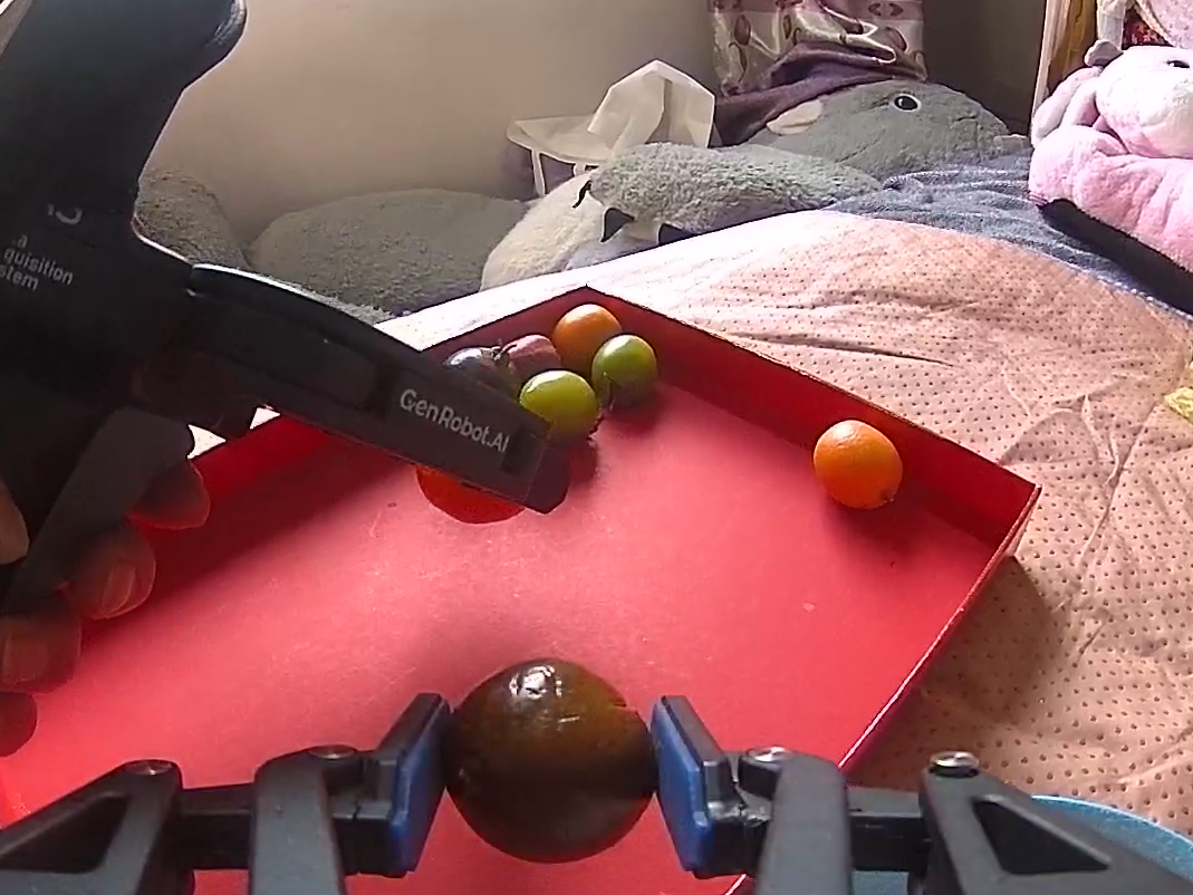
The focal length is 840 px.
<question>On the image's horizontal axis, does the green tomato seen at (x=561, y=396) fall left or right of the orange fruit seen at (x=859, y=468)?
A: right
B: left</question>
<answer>B</answer>
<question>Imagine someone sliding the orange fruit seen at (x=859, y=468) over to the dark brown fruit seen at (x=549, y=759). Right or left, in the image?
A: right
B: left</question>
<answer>B</answer>
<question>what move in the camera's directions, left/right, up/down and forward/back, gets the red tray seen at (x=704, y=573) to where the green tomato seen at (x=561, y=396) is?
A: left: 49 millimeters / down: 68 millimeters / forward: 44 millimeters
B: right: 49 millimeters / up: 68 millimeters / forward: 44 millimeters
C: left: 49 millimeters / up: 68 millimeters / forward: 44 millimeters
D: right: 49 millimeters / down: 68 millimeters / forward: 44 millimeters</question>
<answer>C</answer>
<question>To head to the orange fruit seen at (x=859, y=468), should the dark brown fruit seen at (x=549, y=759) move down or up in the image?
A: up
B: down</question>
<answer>A</answer>
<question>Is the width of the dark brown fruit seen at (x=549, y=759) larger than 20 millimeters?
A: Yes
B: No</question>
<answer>A</answer>
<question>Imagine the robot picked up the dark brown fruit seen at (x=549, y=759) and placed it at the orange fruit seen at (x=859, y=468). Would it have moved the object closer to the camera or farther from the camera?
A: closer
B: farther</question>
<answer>B</answer>
